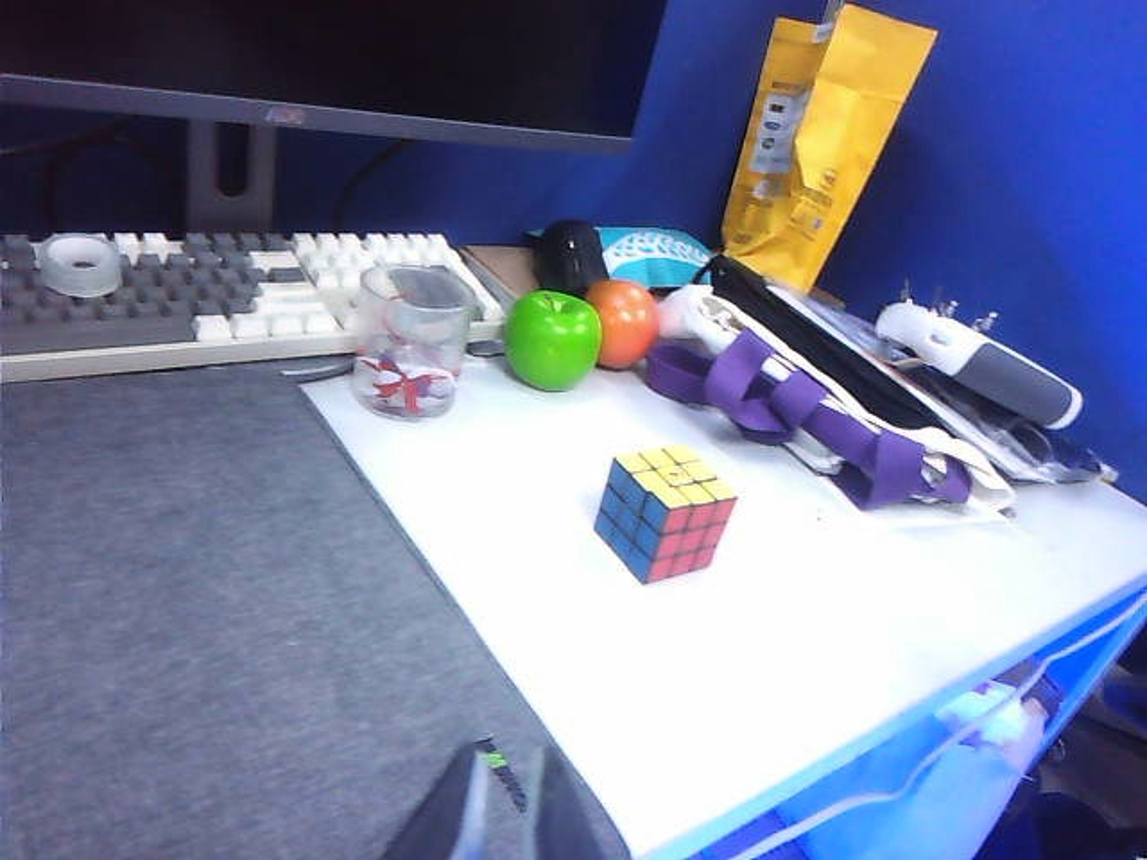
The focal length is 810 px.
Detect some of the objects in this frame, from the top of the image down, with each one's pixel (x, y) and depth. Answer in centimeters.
- computer monitor: [567, 74], 65.0 cm
- yellow padded envelope: [827, 106], 82.0 cm
- black computer mouse: [569, 255], 75.8 cm
- white tape roll: [70, 264], 53.1 cm
- keyboard: [199, 298], 57.5 cm
- clear plastic cup: [411, 323], 54.2 cm
- green apple: [552, 339], 63.6 cm
- white remote controller: [991, 369], 68.8 cm
- purple strap: [880, 468], 60.0 cm
- rubik's cube: [664, 511], 46.4 cm
- gray desk mat: [219, 642], 35.6 cm

